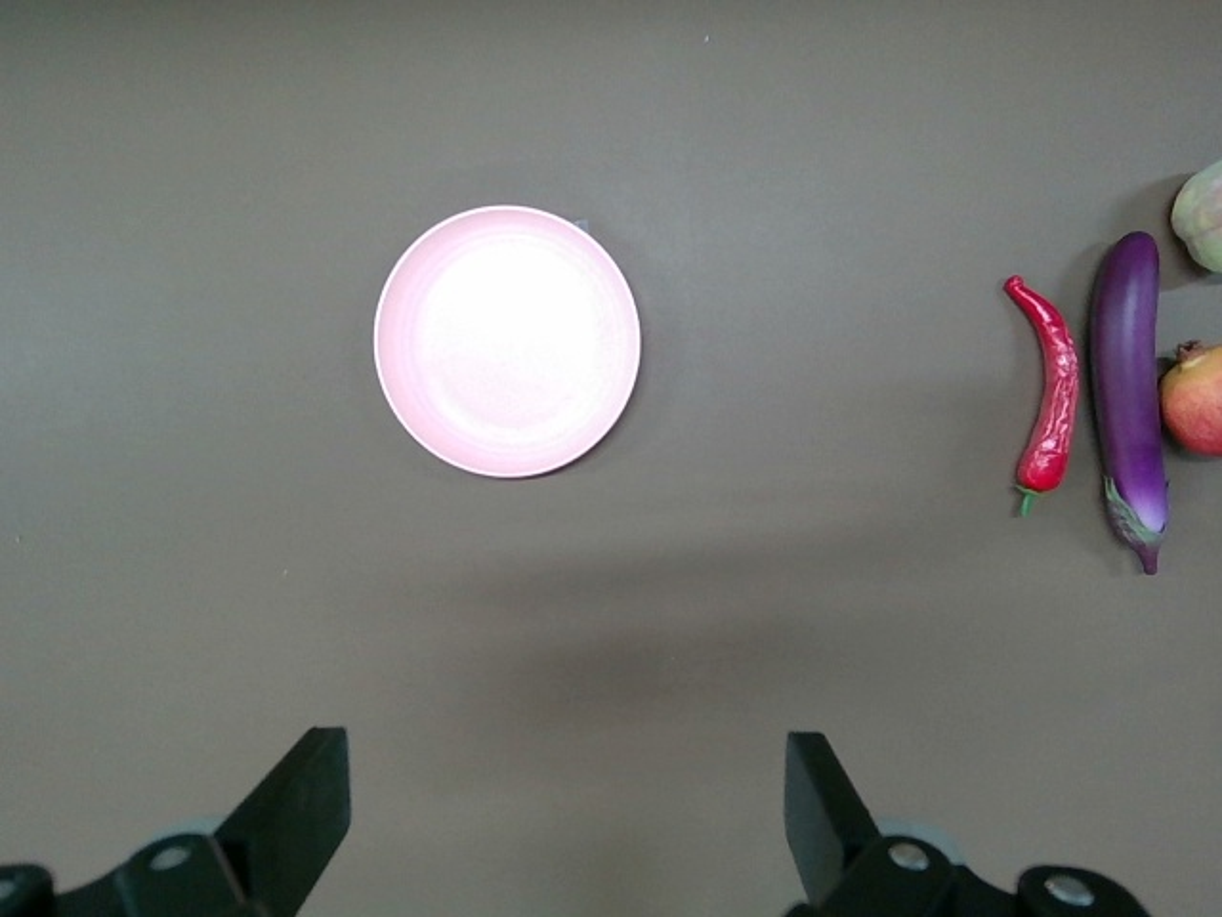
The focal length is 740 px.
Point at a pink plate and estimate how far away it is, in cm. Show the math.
Position in the image: (506, 329)
Opposite edges: (506, 207), (506, 476)
Span in the image = 476 - 207 = 269 px
Physical span ≈ 20.0 cm
Distance = focal length × physical span / span in the image = 740 × 20.0 / 269 = 55.0 cm
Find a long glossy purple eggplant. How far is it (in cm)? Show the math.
Position in the image: (1127, 285)
Opposite edges: (1122, 240), (1133, 549)
Span in the image = √((1133 - 1122)² + (549 - 240)²) = 309 px
Physical span ≈ 22.9 cm
Distance = focal length × physical span / span in the image = 740 × 22.9 / 309 = 54.8 cm
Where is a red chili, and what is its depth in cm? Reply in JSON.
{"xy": [1045, 457], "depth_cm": 54.6}
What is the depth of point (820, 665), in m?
0.587
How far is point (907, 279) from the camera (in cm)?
55.1
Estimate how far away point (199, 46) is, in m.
0.549
